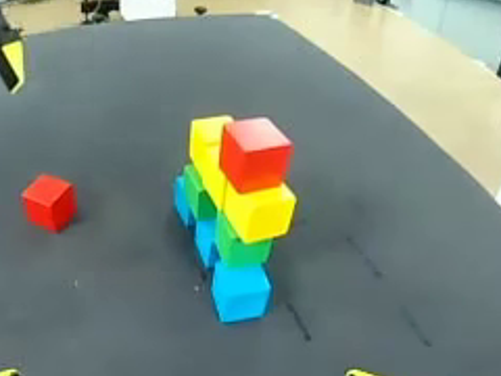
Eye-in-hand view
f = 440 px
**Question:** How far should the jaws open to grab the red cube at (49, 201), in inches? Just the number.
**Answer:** 1.8

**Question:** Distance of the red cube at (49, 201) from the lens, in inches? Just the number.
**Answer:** 12.8

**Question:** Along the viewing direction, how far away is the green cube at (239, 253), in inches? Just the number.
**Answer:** 10.9

